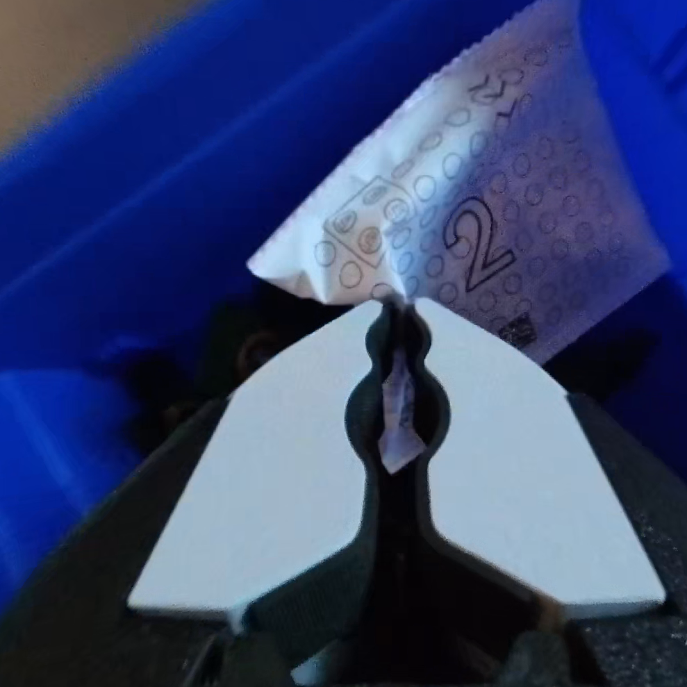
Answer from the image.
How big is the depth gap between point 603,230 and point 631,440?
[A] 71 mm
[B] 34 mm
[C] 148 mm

[A] 71 mm

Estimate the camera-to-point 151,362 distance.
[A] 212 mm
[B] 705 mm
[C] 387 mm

[A] 212 mm

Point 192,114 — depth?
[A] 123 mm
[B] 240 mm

[A] 123 mm

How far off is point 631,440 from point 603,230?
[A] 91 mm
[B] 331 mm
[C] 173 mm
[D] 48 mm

[A] 91 mm

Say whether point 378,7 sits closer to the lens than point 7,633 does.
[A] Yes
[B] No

[B] No

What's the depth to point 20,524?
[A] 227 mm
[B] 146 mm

[B] 146 mm

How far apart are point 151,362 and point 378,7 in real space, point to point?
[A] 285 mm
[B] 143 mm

[B] 143 mm

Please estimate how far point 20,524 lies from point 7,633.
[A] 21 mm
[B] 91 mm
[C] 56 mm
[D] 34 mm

[B] 91 mm

